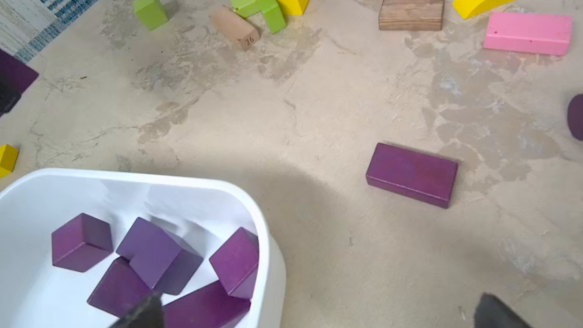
Which of the image's two halves, left or right, should you print if you want the purple bar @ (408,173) out of the print?
Answer:
Left.
For someone being photographed and looking back at this camera, is the purple bar on their left or right?
Answer:
Left.
If depth is the z coordinate along the optical axis, pointing away from the lens, is the depth of the purple bar lower than that of the lime green block @ (246,7)?
Answer:
Yes.
Pulled directly away from the camera, would the lime green block @ (246,7) lead the way ahead of the purple bar?
Answer:
Yes.
